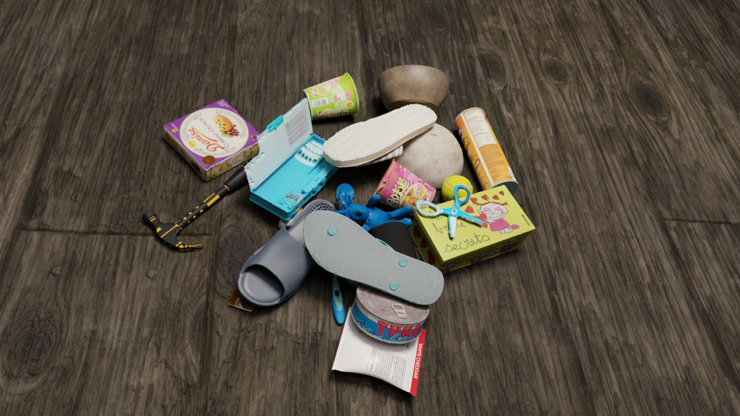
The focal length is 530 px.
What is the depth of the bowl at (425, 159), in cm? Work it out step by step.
Opposite edges: (403, 167), (452, 133)
True size across the view ~ 13.1 cm
Apparent size = sqrt((452 - 403)**2 + (167 - 133)**2) = 60 px
Depth = focal length * true size / apparent size = 530 * 13.1 / 60 = 115.7 cm
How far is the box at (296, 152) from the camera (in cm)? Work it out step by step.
Opposite edges: (306, 98), (284, 221)
True size across the view ~ 24.9 cm
Apparent size = sqrt((306 - 284)**2 + (221 - 98)**2) = 125 px
Depth = focal length * true size / apparent size = 530 * 24.9 / 125 = 105.6 cm
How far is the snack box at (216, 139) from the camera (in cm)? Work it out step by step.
Opposite edges: (182, 157), (248, 122)
True size across the view ~ 15.5 cm
Apparent size = sqrt((248 - 182)**2 + (157 - 122)**2) = 75 px
Depth = focal length * true size / apparent size = 530 * 15.5 / 75 = 109.5 cm
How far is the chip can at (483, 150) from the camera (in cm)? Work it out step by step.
Opposite edges: (472, 107), (513, 194)
True size across the view ~ 21.5 cm
Apparent size = sqrt((513 - 472)**2 + (194 - 107)**2) = 96 px
Depth = focal length * true size / apparent size = 530 * 21.5 / 96 = 118.7 cm
